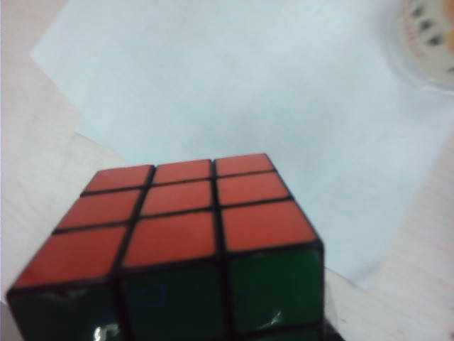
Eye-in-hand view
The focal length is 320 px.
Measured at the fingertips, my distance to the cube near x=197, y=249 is 3.6cm.
